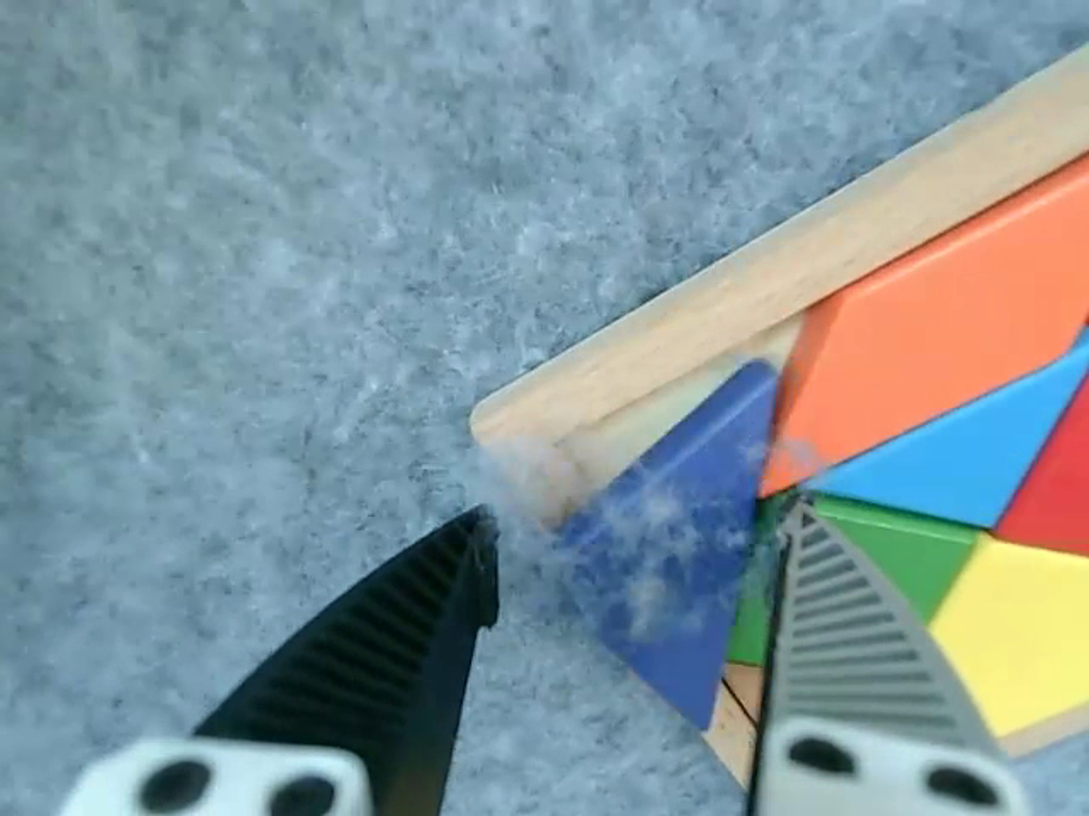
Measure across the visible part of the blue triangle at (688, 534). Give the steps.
Actual size ≈ 2.6 cm
Edges: (582, 510), (748, 548)
Apparent size = sqrt((748 - 582)^2 + (548 - 510)^2) = 170 px
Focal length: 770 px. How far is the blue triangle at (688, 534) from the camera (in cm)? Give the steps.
Depth = focal length * actual size / apparent size = 770 * 2.6 / 170 = 11.8 cm
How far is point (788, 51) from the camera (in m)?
0.100
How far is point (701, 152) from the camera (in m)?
0.105
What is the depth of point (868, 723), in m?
0.079
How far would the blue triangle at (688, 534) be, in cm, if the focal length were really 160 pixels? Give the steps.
Depth = focal length * actual size / apparent size = 160 * 2.6 / 170 = 2.4 cm
